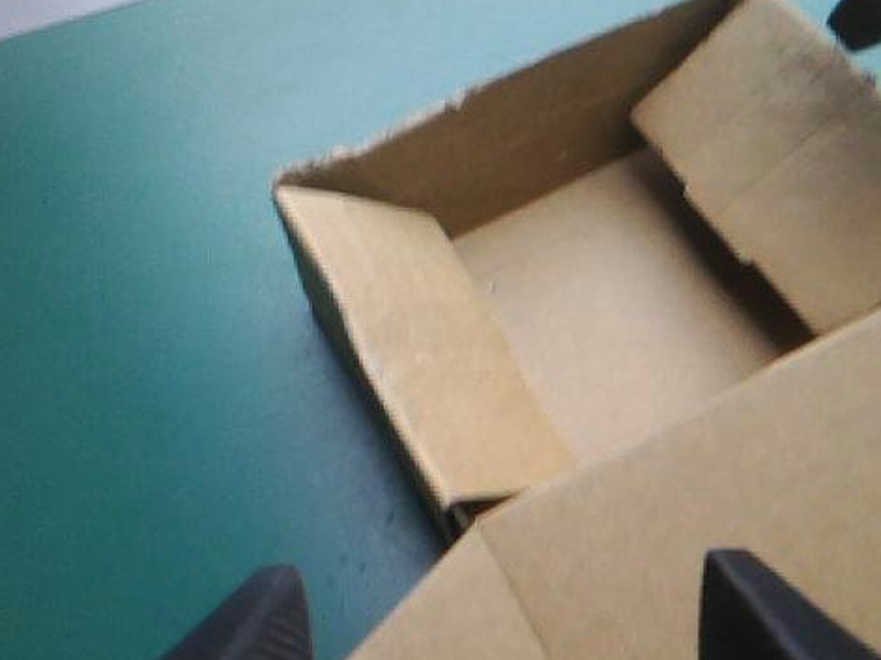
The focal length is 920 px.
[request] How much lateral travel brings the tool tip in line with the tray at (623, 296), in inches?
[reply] right by 2.9
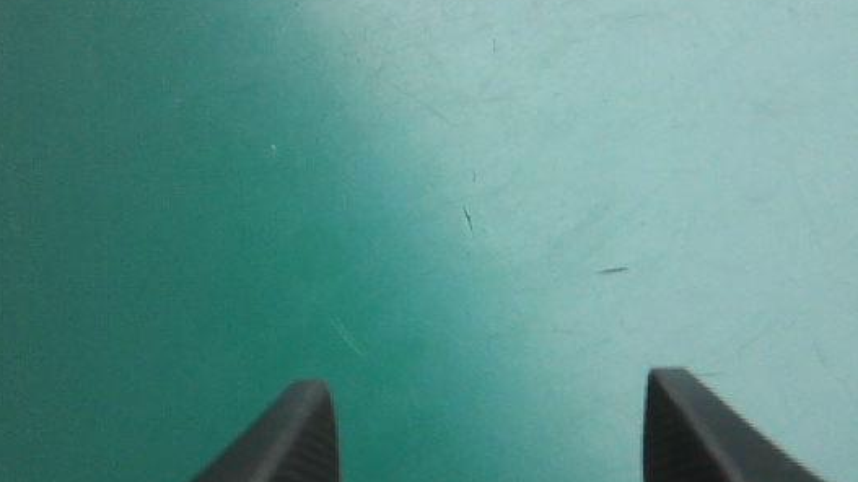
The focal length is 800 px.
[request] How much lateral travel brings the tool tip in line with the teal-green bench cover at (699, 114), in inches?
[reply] right by 2.8
